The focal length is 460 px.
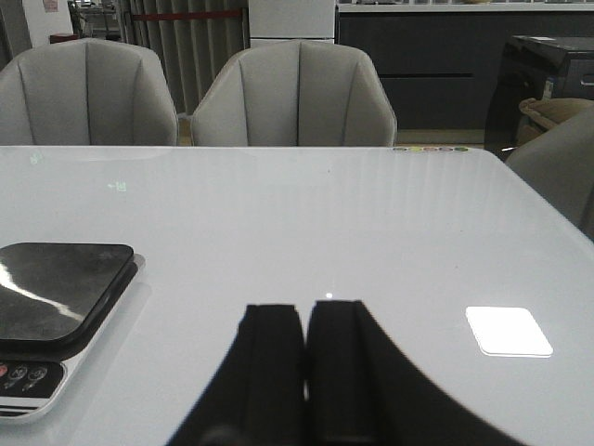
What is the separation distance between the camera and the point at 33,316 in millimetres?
356

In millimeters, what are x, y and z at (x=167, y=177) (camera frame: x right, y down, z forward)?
(-206, -57, 745)

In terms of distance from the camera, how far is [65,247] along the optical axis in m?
0.45

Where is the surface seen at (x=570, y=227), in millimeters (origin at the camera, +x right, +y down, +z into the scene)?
(348, 19, 580)

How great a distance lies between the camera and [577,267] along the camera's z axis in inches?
19.47

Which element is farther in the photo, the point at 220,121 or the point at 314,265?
the point at 220,121

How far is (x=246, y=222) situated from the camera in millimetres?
593

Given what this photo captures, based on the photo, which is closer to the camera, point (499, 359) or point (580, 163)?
point (499, 359)

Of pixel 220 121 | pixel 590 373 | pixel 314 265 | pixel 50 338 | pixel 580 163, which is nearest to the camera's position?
pixel 50 338

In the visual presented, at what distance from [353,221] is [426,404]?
526mm

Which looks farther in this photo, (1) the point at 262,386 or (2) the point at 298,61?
(2) the point at 298,61

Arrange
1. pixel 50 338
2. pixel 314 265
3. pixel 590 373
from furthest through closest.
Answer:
pixel 314 265 > pixel 590 373 > pixel 50 338

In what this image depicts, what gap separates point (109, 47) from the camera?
1.14 m

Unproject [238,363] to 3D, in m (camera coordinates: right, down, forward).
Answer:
(-0.011, 0.030, 0.090)

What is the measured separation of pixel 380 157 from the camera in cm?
82.6

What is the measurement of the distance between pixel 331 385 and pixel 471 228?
538 millimetres

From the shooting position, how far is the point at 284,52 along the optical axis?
1.14 meters

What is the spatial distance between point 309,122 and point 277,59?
6.74 inches

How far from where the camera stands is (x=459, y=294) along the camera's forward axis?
17.75 inches

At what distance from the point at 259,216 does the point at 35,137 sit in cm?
81.7

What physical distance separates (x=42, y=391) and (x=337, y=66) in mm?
968

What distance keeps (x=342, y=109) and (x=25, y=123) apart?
77.2cm

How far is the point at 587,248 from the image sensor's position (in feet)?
1.75
